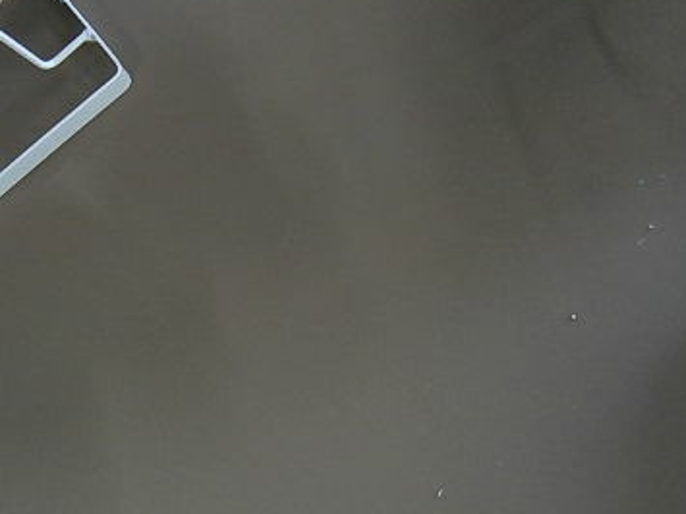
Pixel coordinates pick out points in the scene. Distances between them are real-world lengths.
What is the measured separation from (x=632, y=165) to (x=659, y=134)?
1.7 cm

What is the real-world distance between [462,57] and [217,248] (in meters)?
0.136

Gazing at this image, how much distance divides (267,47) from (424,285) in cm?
12.9

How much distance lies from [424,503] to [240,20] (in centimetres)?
22.9

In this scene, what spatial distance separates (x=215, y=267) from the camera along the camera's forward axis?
0.395 m

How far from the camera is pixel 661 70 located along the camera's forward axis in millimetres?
396

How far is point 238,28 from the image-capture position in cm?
41.5

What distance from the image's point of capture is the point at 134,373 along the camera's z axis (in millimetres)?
389

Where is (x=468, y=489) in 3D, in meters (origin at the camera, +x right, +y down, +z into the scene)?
(0.052, 0.096, 0.369)

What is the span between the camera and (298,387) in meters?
0.382

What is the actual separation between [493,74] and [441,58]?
24 mm

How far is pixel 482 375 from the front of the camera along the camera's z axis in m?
0.377

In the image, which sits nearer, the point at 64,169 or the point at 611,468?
the point at 611,468

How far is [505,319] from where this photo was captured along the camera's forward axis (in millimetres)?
381

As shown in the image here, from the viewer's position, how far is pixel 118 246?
0.401 m

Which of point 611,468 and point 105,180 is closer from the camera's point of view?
point 611,468

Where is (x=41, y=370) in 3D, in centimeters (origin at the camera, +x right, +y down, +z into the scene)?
(-13.5, 5.0, 39.3)

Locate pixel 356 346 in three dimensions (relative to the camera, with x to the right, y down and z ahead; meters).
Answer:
(0.006, 0.038, 0.384)

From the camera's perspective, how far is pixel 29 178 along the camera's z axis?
16.15 inches

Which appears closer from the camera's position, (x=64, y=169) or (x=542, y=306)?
(x=542, y=306)

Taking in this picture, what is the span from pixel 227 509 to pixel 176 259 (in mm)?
111
